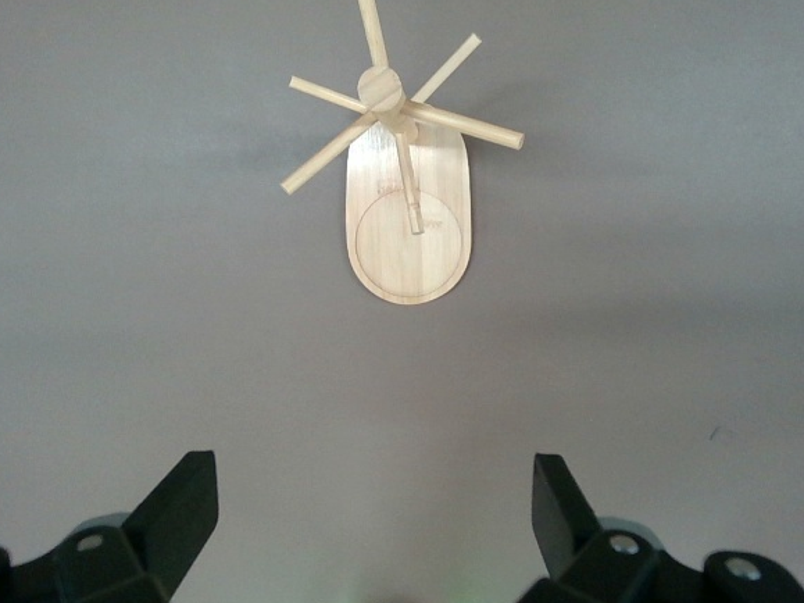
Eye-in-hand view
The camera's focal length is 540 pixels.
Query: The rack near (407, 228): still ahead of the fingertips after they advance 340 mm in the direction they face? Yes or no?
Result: Yes
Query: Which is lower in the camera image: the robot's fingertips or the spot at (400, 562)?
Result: The spot at (400, 562)
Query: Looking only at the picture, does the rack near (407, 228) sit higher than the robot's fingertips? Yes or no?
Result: Yes
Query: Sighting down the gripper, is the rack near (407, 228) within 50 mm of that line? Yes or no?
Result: No
